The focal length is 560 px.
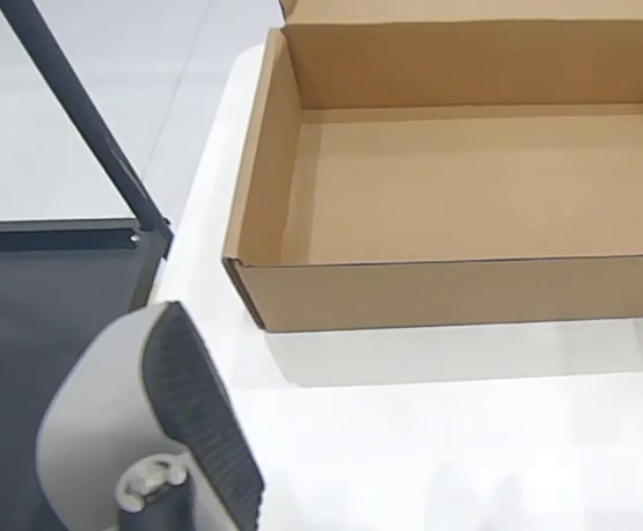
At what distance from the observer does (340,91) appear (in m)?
0.43

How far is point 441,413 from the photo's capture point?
0.945ft

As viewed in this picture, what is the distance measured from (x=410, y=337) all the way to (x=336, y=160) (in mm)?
154

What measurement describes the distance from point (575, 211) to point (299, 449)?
236 mm

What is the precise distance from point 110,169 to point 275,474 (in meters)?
0.38

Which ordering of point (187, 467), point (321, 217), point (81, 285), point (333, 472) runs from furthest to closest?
point (81, 285), point (321, 217), point (333, 472), point (187, 467)

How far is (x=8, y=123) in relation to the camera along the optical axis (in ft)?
4.63

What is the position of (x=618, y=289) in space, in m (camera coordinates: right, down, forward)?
(0.159, 0.011, 0.278)

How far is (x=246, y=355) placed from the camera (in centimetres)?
32.8

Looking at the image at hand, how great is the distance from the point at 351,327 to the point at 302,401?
0.165 feet

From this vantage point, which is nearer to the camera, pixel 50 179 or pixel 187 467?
pixel 187 467

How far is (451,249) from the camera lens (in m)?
0.35

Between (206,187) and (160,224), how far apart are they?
0.781 feet

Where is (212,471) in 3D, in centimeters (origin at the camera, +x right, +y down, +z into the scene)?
(-2.0, 3.7, 10.1)

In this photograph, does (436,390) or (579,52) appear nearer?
(436,390)

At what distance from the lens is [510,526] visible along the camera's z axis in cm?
24.7

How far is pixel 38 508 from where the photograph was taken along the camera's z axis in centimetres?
44.1

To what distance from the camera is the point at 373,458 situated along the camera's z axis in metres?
0.28

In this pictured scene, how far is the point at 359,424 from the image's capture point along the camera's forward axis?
0.959 ft

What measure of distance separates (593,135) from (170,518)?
1.355 feet

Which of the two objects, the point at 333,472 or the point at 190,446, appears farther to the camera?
the point at 333,472

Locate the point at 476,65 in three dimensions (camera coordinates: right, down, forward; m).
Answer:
(0.113, -0.147, 0.406)

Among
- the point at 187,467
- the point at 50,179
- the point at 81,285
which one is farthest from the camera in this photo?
the point at 50,179
